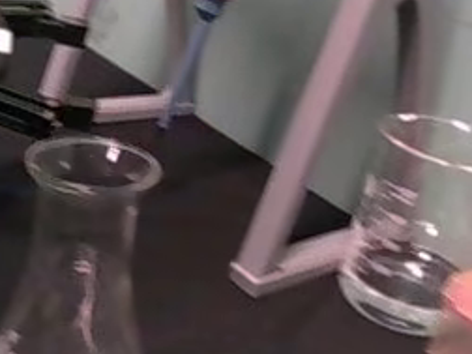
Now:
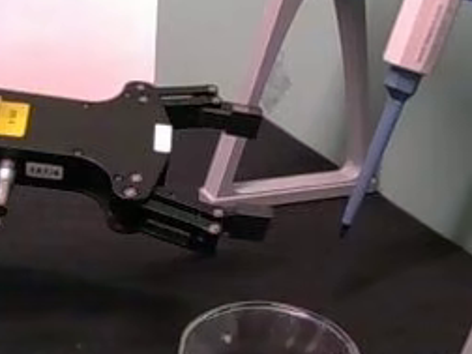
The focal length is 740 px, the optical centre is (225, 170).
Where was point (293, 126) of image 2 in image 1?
[119, 57]
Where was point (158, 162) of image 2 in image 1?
out of view
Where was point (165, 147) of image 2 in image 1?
[5, 48]
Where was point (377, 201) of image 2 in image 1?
[192, 120]
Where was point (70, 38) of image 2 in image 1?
out of view
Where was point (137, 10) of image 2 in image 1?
out of view
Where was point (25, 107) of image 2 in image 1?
out of view
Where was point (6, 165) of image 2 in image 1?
out of view
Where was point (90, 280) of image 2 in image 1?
out of view
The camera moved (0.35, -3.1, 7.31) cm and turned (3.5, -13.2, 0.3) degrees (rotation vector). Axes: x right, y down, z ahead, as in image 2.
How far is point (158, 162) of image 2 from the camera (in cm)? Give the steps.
Match in image 1: out of view, so can't triangulate
Depth by eye ≈ 35.5 cm
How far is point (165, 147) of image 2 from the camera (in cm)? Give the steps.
Match in image 1: (5, 48)
Lens distortion: small
Corrected for the turn = (5, 48) rotated by (-3.5, 13.2, -0.3) degrees = (182, 99)
Parallax in y = 99 − 147 = -48 px
Pixels from centre = 99 − 170 = -71 px
Depth = (focal length × move down − pixels from centre × move ahead) / parallax = (740 × (-3.1) − (-71) × 7.31) / (-48) = (-2294 − (-519.01)) / (-48) = -1774.99 / (-48) = 37.0 cm
